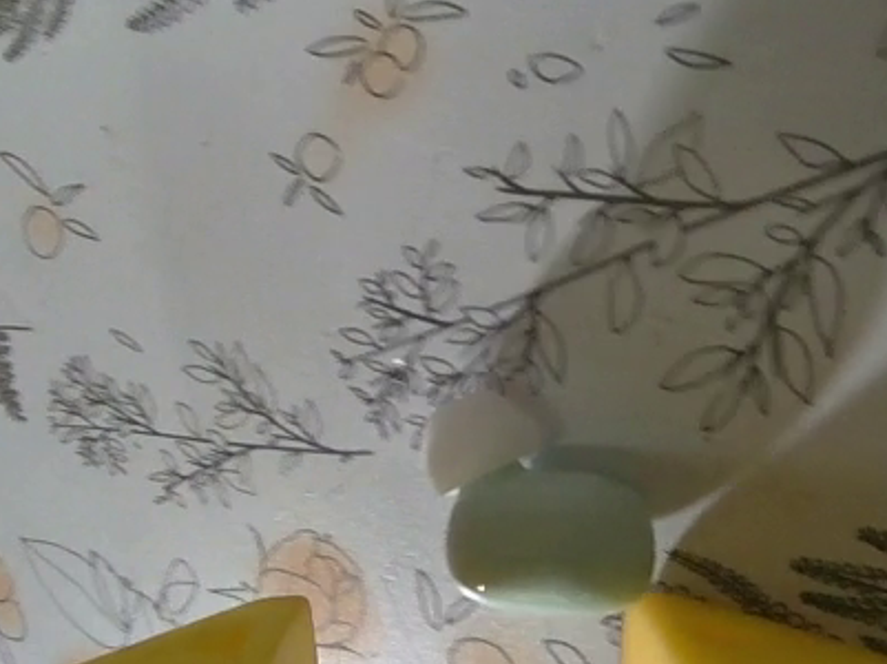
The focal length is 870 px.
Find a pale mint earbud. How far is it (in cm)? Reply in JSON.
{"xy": [549, 541], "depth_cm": 8.7}
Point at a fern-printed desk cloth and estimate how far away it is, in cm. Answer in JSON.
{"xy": [211, 127], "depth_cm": 10.8}
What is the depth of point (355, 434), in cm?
10.7
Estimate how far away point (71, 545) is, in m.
0.14
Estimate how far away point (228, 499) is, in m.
0.12
